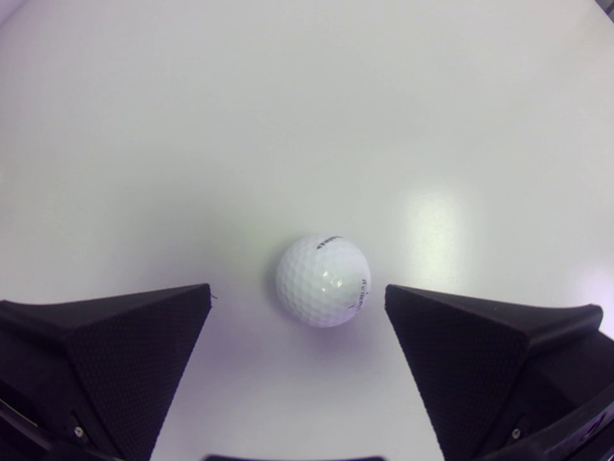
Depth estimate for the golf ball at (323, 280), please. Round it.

12 centimetres

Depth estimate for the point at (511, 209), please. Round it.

15 centimetres

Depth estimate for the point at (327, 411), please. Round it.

15 centimetres

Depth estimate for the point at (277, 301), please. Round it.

16 centimetres

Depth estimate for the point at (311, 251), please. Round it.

12 centimetres

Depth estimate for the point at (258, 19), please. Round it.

17 centimetres

